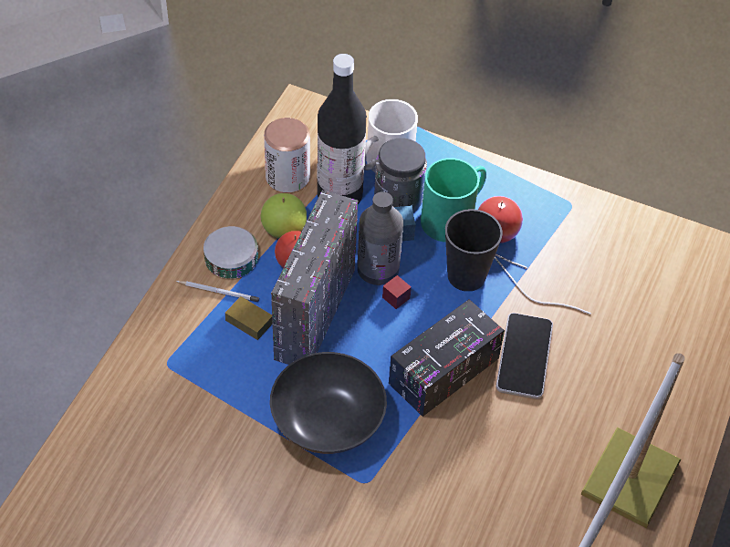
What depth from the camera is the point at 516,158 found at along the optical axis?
350.1 cm

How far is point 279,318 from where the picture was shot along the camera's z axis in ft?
6.219

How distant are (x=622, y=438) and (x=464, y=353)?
25.9 centimetres

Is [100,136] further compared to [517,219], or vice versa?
[100,136]

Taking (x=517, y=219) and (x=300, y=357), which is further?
(x=517, y=219)

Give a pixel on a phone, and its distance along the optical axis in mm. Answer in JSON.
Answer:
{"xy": [525, 356], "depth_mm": 2000}

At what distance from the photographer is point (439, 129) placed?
3.556m

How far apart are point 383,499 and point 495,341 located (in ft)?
0.949

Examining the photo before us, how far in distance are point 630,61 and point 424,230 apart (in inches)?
70.95

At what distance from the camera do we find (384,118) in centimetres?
221.4

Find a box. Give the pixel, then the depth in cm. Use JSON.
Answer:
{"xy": [314, 278], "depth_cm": 186.9}

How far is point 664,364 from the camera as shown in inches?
79.09

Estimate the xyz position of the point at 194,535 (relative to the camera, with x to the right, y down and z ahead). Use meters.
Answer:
(-0.234, 0.360, 1.811)

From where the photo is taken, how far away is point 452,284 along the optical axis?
2085mm

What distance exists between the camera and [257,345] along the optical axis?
2.005 metres

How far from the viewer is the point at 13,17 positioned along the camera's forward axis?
3.706 m

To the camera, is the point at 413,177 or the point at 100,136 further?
the point at 100,136

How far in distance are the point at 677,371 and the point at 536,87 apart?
6.965ft

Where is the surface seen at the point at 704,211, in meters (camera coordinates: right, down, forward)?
(0.879, -0.162, 3.410)
